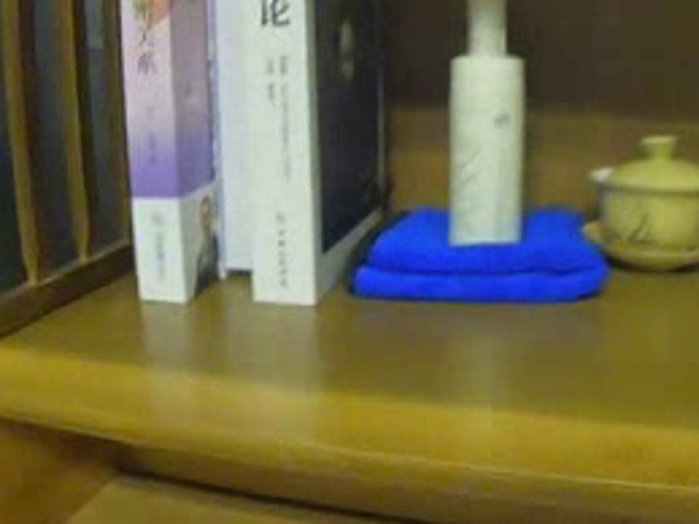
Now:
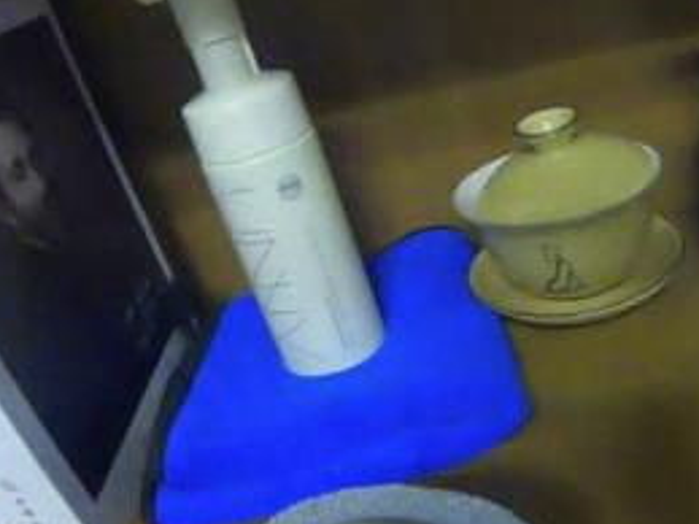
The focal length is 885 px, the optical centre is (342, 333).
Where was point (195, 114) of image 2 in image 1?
[459, 64]
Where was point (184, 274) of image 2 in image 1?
[384, 180]
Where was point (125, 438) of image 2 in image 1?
[349, 233]
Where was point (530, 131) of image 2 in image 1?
[648, 144]
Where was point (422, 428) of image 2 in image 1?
[541, 274]
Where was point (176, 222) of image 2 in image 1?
[395, 151]
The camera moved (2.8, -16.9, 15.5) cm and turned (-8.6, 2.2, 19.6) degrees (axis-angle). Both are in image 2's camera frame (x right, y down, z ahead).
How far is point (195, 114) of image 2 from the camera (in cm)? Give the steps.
In image 1: (459, 64)
Lens distortion: too large to triangulate
Depth by eye: about 29.3 cm
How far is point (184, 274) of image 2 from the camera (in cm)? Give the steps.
In image 1: (384, 180)
Lens distortion: too large to triangulate
Depth by eye: about 41.1 cm
